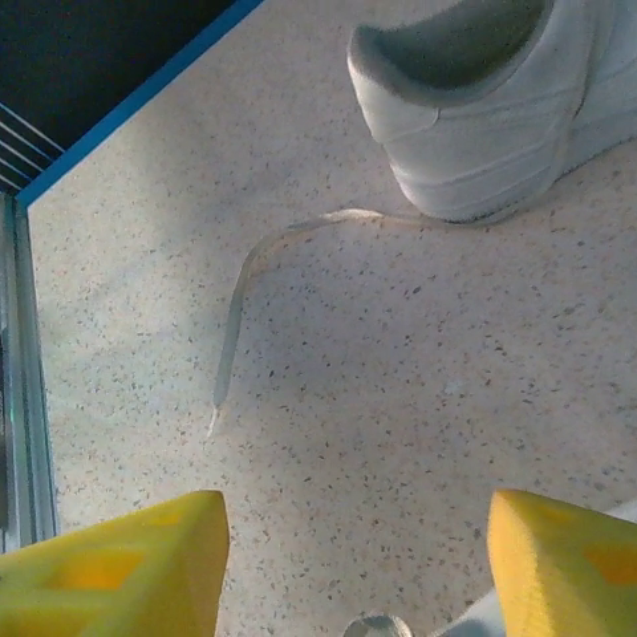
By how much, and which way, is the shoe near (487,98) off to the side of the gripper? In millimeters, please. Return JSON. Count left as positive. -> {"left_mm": -60}
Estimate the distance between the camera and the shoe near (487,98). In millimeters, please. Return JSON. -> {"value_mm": 233}
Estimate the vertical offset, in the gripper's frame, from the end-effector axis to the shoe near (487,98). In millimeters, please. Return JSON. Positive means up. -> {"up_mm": 60}
